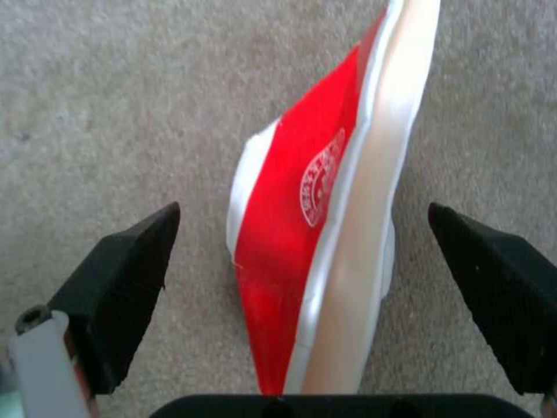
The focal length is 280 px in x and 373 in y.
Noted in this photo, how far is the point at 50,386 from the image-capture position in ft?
0.181

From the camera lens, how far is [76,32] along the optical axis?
205 millimetres

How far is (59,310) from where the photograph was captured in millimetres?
68

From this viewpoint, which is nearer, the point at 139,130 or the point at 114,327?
the point at 114,327

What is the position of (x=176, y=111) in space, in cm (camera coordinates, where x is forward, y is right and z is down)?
(18.8, -6.8, -4.8)

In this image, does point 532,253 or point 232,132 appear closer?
point 532,253

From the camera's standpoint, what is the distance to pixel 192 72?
19.6cm

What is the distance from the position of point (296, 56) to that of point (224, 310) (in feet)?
0.455

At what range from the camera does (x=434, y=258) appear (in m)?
0.165

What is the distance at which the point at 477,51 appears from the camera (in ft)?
0.660

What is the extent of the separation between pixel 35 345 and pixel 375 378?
14.4cm

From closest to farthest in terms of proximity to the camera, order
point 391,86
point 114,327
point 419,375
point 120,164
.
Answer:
1. point 114,327
2. point 391,86
3. point 419,375
4. point 120,164

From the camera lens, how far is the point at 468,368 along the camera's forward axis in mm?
148

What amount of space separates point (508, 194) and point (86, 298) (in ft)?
0.719

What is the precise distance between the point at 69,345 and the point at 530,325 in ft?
0.369

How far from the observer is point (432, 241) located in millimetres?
167

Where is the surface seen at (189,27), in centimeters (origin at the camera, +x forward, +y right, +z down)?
(20.6, -6.5, -9.9)

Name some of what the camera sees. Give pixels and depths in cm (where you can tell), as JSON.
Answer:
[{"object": "flattened red-and-white cup", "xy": [308, 233]}, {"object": "carpet", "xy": [115, 115], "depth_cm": 18.7}]
